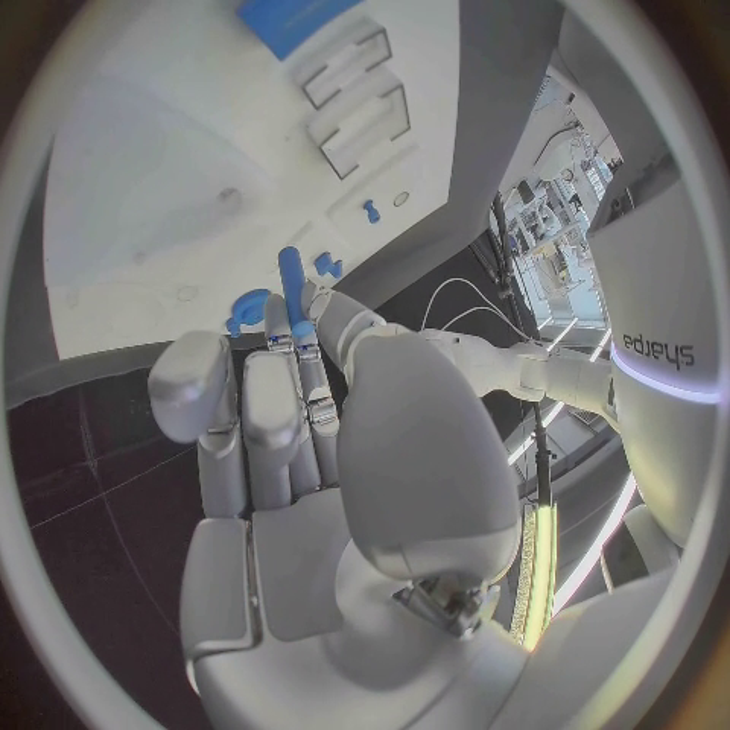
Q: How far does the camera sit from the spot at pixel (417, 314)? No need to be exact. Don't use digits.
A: Seventy-one centimetres
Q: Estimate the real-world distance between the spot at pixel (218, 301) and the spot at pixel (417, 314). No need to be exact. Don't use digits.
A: Sixty-four centimetres
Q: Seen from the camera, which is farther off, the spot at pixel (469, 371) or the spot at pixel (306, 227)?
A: The spot at pixel (469, 371)
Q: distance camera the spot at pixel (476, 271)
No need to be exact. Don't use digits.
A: Sixty-five centimetres
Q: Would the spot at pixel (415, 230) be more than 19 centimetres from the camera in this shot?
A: Yes
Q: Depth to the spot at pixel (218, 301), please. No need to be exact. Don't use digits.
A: Twenty-one centimetres
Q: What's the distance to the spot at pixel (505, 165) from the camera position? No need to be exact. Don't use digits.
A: Twenty-four centimetres
